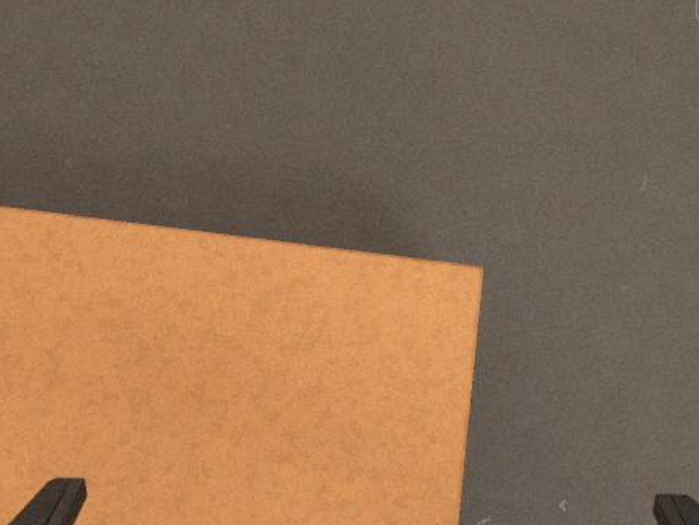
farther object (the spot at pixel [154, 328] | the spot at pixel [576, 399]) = spot at pixel [576, 399]
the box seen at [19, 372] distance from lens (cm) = 16.6
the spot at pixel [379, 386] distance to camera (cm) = 16.5
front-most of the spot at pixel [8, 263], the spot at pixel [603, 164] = spot at pixel [8, 263]
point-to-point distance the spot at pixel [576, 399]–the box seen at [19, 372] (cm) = 13.6
